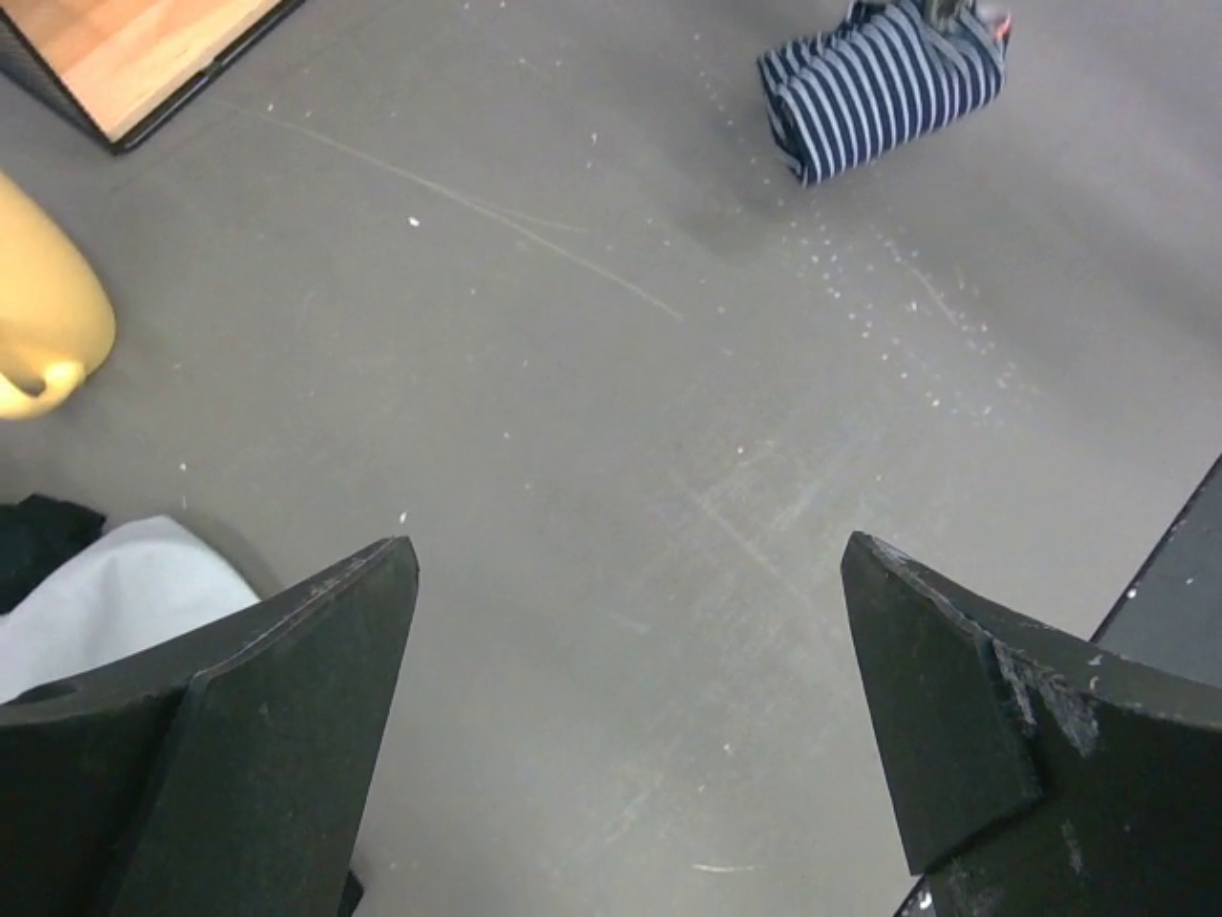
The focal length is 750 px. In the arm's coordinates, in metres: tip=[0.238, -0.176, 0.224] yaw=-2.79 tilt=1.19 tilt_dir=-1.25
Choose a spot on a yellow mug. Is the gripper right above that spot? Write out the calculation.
Yellow mug: at (58, 316)
Going straight down, the gripper lands at: (594, 641)
Offset right in the picture ~ -0.231 m
Offset up in the picture ~ 0.126 m
Picture right, in the arm's axes = (cos(yaw), sin(yaw)) = (cos(-2.79), sin(-2.79)) = (-0.939, -0.344)
Picture up, in the arm's axes = (-sin(yaw), cos(yaw)) = (0.344, -0.939)
Move = offset right * picture right + offset up * picture up = -0.231 * (-0.939, -0.344) + 0.126 * (0.344, -0.939) = (0.260, -0.039) m
New position = tip + move = (0.238, -0.176) + (0.260, -0.039) = (0.498, -0.215) m
Distance to move = sqrt(0.260**2 + (-0.039)**2) = 0.263 m
Lined up (within 0.02 m)? 0.263 >= 0.02, so no
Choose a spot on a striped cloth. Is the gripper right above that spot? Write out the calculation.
Striped cloth: at (854, 90)
Going straight down, the gripper lands at: (594, 641)
Offset right in the picture ~ 0.110 m
Offset up in the picture ~ 0.231 m
Picture right, in the arm's axes = (cos(yaw), sin(yaw)) = (cos(-2.79), sin(-2.79)) = (-0.939, -0.344)
Picture up, in the arm's axes = (-sin(yaw), cos(yaw)) = (0.344, -0.939)
Move = offset right * picture right + offset up * picture up = 0.110 * (-0.939, -0.344) + 0.231 * (0.344, -0.939) = (-0.024, -0.255) m
New position = tip + move = (0.238, -0.176) + (-0.024, -0.255) = (0.214, -0.431) m
Distance to move = sqrt((-0.024)**2 + (-0.255)**2) = 0.256 m
Lined up (within 0.02 m)? 0.256 >= 0.02, so no
